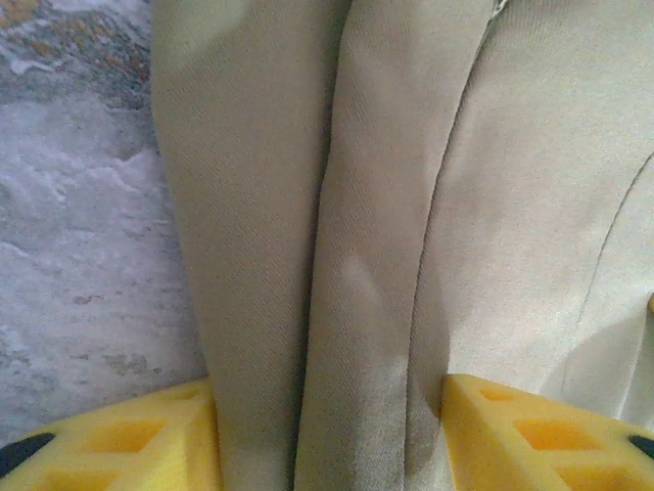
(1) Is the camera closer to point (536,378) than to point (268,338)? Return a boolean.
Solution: False
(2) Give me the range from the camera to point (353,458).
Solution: About 7.5 cm
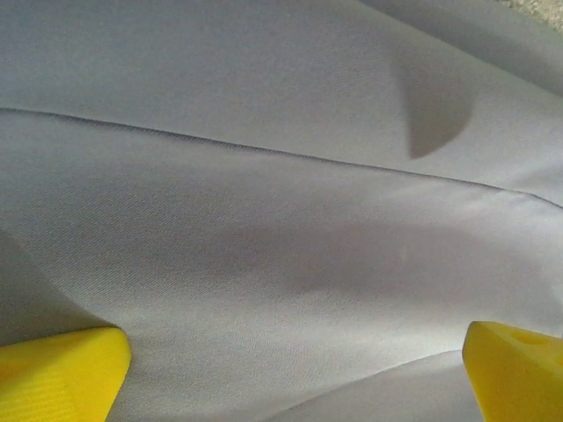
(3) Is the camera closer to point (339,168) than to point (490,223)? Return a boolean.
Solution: True
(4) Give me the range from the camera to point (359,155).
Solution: About 9.8 cm
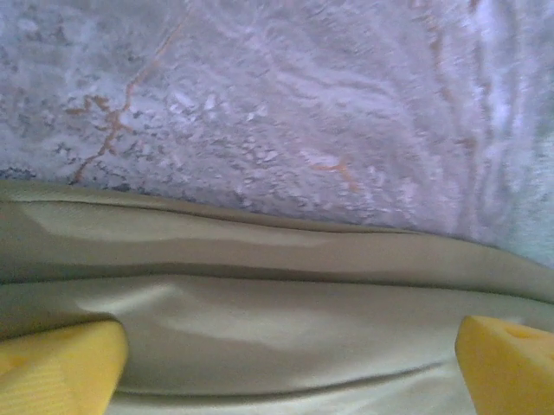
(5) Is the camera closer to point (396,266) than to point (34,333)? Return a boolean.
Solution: False
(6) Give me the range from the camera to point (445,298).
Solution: About 16.5 cm
